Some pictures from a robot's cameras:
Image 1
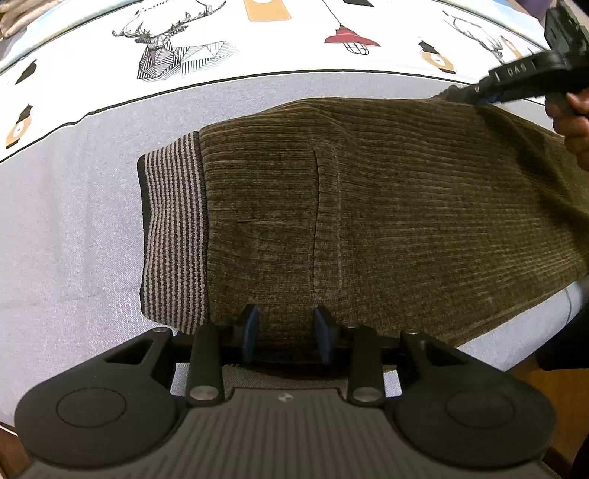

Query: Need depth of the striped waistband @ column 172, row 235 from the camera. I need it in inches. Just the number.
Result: 5.3
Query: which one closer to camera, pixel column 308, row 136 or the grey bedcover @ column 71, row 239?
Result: pixel column 308, row 136
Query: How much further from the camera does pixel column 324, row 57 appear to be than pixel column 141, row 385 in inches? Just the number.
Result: 8.8
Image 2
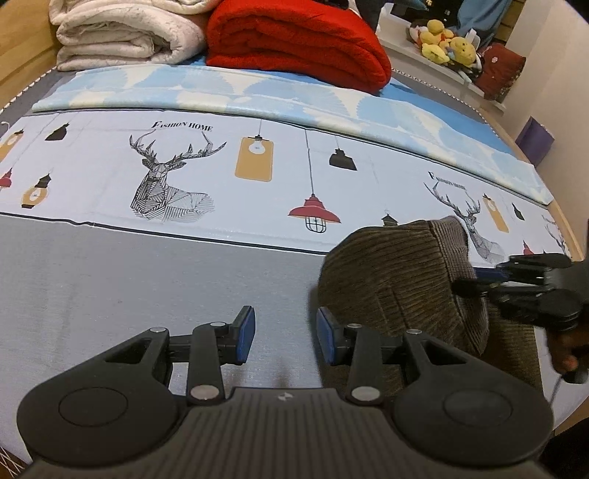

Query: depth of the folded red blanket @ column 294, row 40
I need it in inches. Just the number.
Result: 23.9
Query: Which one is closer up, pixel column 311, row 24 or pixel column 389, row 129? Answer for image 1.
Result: pixel column 389, row 129
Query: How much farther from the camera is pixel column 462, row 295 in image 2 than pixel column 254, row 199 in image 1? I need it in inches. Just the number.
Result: 2.4
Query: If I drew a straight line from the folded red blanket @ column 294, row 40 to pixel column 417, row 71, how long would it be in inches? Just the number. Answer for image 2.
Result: 34.5
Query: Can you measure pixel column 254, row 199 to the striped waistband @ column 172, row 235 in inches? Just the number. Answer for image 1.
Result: 1.9
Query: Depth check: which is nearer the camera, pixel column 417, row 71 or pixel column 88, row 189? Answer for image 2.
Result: pixel column 88, row 189
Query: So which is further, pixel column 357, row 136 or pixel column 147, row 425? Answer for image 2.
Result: pixel column 357, row 136
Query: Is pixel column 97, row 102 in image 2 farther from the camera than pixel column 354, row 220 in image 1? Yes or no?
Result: Yes.
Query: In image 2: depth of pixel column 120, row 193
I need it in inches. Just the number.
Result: 14.1
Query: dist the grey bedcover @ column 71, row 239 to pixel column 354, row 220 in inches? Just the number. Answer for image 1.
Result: 9.4
